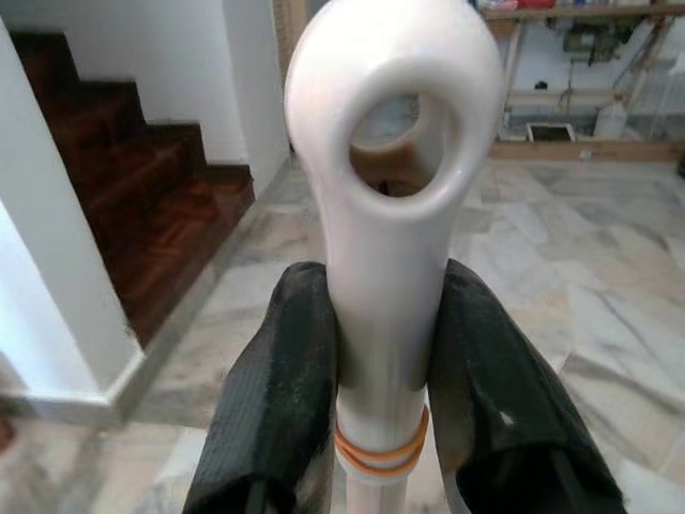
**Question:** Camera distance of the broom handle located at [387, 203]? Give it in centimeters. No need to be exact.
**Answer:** About 6 cm from the camera.

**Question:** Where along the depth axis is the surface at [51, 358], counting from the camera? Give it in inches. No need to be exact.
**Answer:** I'd say 35 in.

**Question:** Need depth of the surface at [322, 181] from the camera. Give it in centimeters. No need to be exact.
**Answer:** Roughly 6 cm from the viewpoint.

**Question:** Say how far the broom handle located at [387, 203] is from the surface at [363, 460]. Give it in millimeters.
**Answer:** My estimate is 69 mm.

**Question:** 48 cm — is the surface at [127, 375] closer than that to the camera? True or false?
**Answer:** false

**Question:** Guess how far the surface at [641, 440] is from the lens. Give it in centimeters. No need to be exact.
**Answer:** Approximately 93 cm.

